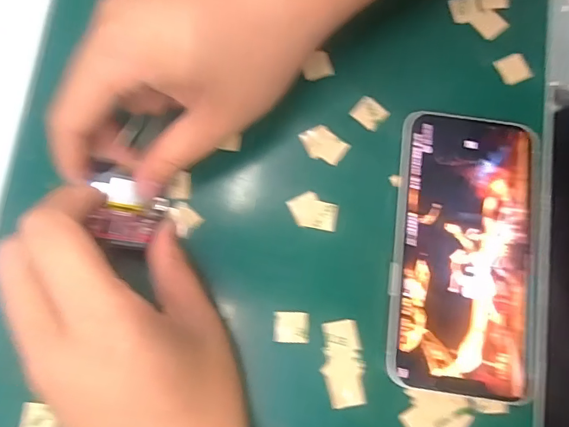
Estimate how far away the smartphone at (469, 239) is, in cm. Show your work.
Edges: (471, 117), (456, 394)
Physical span across the view ≈ 14.7 cm
Apparent span = √((471 − 456)² + (394 − 117)²) = 277 px
Focal length ≈ 430 px
Depth = focal length × physical span / apparent span = 430 × 14.7 / 277 = 22.8 cm
